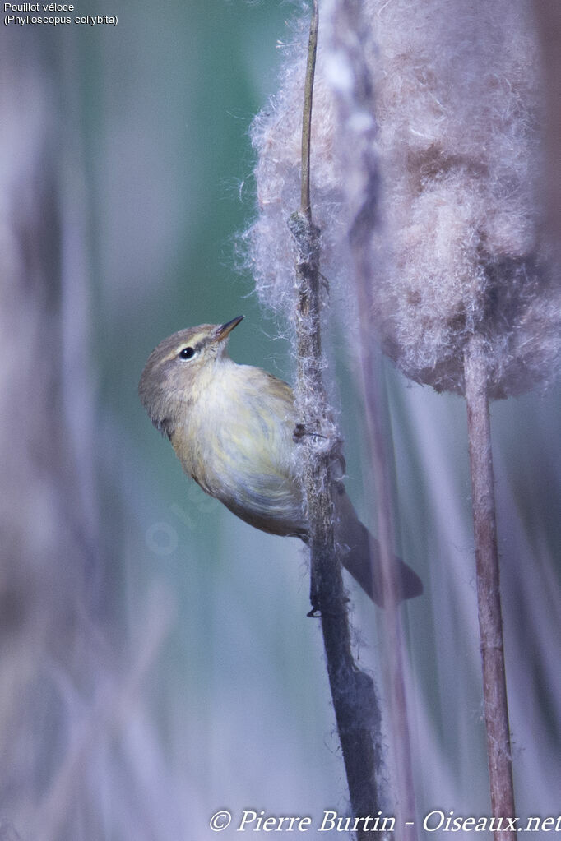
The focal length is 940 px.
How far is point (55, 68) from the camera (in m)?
0.256
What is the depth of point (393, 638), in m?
0.240
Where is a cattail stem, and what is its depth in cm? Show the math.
Pixel: (318, 506)
Opposite edges: (312, 17), (359, 836)
Size in the image = √((359 - 312)² + (836 - 17)²) = 820 px
True size ≈ 20.5 cm
Distance from the camera = focal length × true size / size in the image = 940 × 20.5 / 820 = 23.5 cm
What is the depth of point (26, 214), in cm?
25.4
